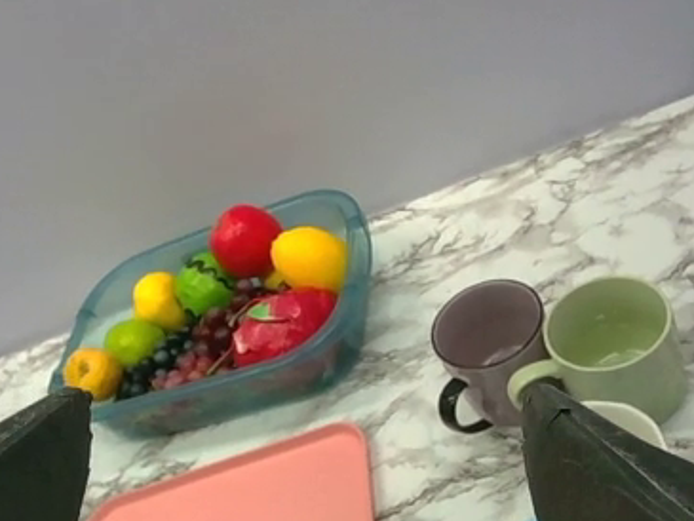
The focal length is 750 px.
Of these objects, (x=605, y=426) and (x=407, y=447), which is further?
(x=407, y=447)

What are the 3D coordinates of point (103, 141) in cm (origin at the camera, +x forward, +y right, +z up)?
(83.8, -27.3, 13.2)

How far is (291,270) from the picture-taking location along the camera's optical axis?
0.74 metres

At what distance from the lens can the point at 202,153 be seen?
84.9cm

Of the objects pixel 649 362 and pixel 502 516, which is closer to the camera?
pixel 649 362

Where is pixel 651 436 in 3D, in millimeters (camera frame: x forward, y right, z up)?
(429, 176, -102)

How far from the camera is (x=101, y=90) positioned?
0.80 m

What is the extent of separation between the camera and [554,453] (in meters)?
0.12

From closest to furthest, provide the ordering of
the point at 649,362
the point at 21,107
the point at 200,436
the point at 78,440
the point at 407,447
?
the point at 78,440
the point at 649,362
the point at 407,447
the point at 200,436
the point at 21,107

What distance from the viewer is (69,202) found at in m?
0.89

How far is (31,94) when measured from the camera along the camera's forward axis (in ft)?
2.62

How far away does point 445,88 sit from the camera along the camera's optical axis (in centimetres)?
80.0

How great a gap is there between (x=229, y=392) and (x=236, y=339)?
0.171 feet

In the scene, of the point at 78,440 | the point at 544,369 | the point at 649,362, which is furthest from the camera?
the point at 544,369

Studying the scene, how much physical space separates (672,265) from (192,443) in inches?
19.18

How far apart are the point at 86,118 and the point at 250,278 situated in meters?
0.25

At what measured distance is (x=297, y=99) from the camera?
80.7 centimetres

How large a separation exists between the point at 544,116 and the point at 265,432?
44.9 centimetres

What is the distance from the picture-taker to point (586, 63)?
0.78 metres

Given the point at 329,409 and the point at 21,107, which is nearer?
the point at 329,409

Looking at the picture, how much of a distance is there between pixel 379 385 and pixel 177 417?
0.704ft

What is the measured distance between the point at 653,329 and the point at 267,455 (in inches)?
14.12

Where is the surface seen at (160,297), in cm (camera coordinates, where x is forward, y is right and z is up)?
(85.1, -21.4, -4.3)
